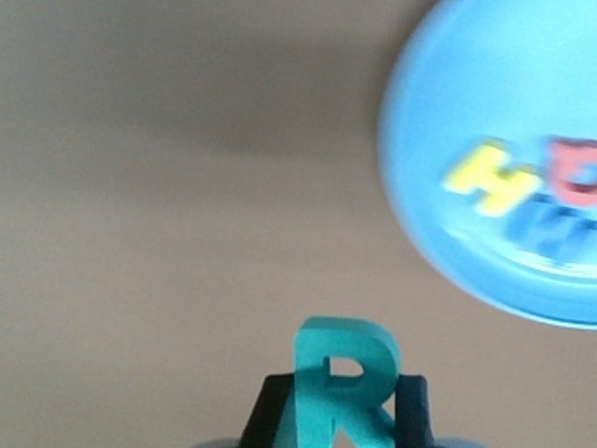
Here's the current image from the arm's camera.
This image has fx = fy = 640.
The actual distance between the spot at pixel x=143, y=136 and the spot at pixel x=65, y=339 is close to 7.2 in.
From the lens, the spot at pixel x=143, y=136 is about 12.8 in away.
The spot at pixel x=445, y=382 and the spot at pixel x=589, y=215 are 6.0 in apart.
The distance between the lens and the spot at pixel x=65, y=339 is 17.5 in.
